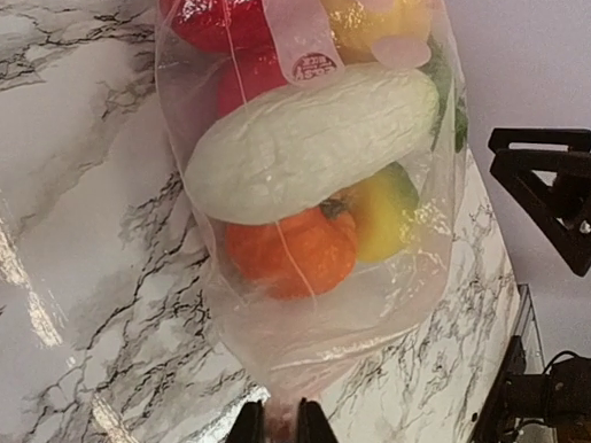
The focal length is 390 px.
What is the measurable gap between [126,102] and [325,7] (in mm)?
123

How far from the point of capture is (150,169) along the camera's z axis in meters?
0.20

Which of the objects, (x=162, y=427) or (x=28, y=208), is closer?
(x=28, y=208)

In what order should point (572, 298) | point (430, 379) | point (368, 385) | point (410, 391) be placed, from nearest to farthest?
point (368, 385) < point (410, 391) < point (430, 379) < point (572, 298)

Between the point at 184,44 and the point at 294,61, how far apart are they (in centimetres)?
5.5

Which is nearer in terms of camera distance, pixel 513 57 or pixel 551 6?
pixel 551 6

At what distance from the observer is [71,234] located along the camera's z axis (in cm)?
16.9

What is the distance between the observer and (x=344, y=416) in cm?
26.3

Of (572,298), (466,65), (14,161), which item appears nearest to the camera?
(14,161)

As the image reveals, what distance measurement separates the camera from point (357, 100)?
0.14 m

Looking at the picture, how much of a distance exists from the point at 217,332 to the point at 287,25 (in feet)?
0.54

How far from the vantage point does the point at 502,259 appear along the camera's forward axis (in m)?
0.53

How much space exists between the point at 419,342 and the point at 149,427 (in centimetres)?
25.5

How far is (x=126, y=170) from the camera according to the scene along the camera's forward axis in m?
0.20

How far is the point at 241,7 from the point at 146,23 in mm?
108

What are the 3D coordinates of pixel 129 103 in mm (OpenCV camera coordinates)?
(-95, -68, 201)

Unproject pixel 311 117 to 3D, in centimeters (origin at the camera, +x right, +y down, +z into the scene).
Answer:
(0.6, -3.8, 13.8)

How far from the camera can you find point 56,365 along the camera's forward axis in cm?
15.1

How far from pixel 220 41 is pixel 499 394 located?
20.12 inches

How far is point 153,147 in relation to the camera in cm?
20.8

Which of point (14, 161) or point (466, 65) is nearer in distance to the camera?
point (14, 161)

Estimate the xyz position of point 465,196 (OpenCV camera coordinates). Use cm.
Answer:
(22.1, -3.1, 47.2)

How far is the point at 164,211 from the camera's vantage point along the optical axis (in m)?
0.20
